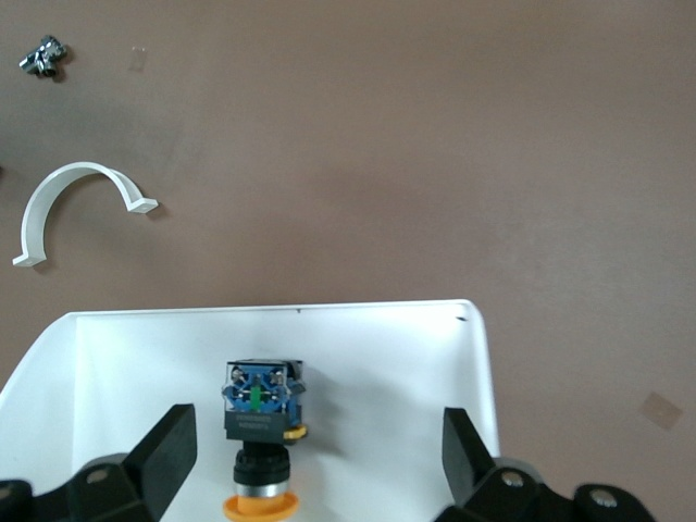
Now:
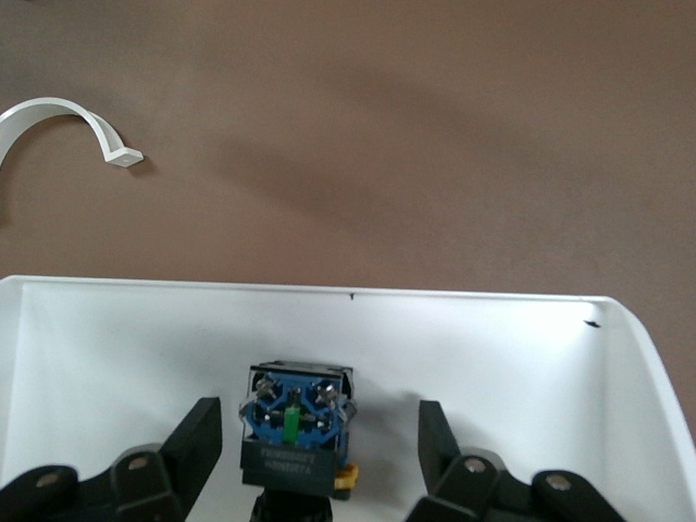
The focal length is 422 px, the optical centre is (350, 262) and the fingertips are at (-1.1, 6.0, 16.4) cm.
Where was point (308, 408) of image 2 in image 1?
[265, 387]
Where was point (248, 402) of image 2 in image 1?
[227, 386]
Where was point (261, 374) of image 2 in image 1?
[235, 367]
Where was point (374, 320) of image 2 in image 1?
[315, 326]
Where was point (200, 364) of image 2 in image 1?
[200, 365]
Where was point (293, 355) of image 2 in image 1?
[262, 353]
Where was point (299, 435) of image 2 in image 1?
[260, 405]
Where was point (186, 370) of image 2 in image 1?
[191, 370]
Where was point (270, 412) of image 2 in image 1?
[242, 391]
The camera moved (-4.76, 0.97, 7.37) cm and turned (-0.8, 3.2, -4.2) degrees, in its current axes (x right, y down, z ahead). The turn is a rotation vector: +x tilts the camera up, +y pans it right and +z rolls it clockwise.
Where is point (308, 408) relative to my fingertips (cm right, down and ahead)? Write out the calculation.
In image 1: (265, 387)
Lens distortion: small
Without the rotation = (265, 387) rotated by (0.8, -3.2, 4.2) degrees = (232, 375)
Disparity in x = 232 - 308 = -76 px
Pixels from centre = 232 - 350 = -118 px
Depth = (focal length · move right - pixels from centre · move ahead) / disparity = (422 · (-4.76) - (-118) · 7.37) / (-76) = (-2008.72 - (-869.66)) / (-76) = -1139.06 / (-76) = 15.0 cm
Right of the camera = (x - centre x) · depth / focal length = (308 - 350) · 15.0 / 422 = -1.5 cm
Down from the camera = (y - centre y) · depth / focal length = (408 - 262) · 15.0 / 422 = 5.2 cm
Offset = (right, down, depth) - fingertips = (-1.5, 5.2, 15.0) - (-1.1, 6.0, 16.4) = (-0.4, -0.8, -1.4) cm
Would the fingertips close on that exact spot? yes
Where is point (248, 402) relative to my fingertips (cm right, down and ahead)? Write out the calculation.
In image 1: (227, 386)
Lens distortion: small
Without the rotation = (227, 386) rotated by (0.8, -3.2, 4.2) degrees = (193, 372)
Disparity in x = 193 - 248 = -55 px
Pixels from centre = 193 - 350 = -157 px
Depth = (focal length · move right - pixels from centre · move ahead) / disparity = (422 · (-4.76) - (-157) · 7.37) / (-55) = (-2008.72 - (-1157.09)) / (-55) = -851.63 / (-55) = 15.5 cm
Right of the camera = (x - centre x) · depth / focal length = (248 - 350) · 15.5 / 422 = -3.7 cm
Down from the camera = (y - centre y) · depth / focal length = (402 - 262) · 15.5 / 422 = 5.1 cm
Offset = (right, down, depth) - fingertips = (-3.7, 5.1, 15.5) - (-1.1, 6.0, 16.4) = (-2.6, -0.9, -0.9) cm
Would the fingertips close on that exact spot? maybe
